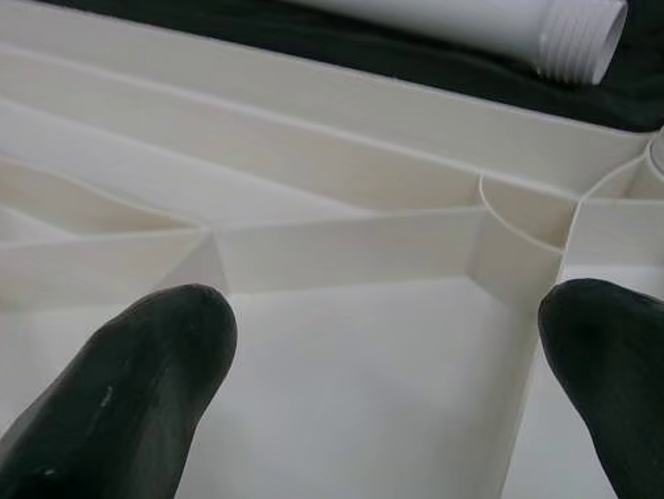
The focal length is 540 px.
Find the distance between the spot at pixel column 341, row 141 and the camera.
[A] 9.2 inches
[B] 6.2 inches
A
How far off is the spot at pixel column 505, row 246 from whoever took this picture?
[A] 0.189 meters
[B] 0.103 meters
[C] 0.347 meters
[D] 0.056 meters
A
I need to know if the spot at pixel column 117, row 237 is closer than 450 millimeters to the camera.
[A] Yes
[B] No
A
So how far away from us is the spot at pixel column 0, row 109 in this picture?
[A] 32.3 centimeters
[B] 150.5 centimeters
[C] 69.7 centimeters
A
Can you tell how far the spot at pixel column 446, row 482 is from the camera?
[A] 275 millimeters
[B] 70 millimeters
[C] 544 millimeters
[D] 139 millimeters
D
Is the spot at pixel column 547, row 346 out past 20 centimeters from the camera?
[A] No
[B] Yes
A
